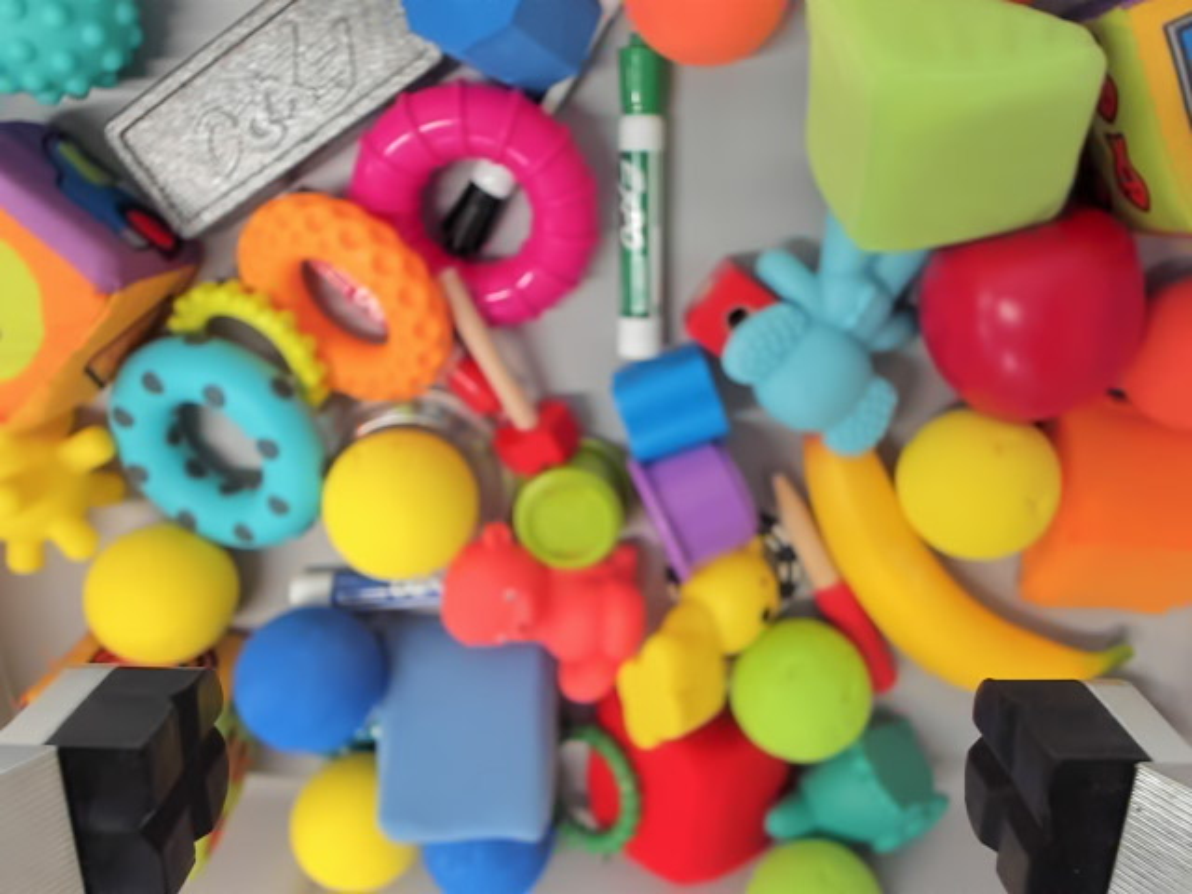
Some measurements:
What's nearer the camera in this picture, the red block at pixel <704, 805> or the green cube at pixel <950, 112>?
green cube
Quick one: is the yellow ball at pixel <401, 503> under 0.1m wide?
yes
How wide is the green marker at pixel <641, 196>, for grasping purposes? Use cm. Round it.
2
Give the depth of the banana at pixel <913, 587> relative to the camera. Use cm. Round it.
40
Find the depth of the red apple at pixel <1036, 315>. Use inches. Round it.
13
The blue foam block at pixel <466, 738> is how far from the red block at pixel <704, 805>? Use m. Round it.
0.11
